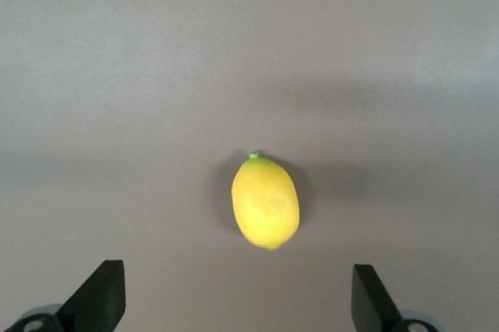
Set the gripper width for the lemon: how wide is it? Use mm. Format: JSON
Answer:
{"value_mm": 61}
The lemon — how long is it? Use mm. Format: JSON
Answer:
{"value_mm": 93}
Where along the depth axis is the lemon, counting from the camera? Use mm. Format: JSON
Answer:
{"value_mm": 355}
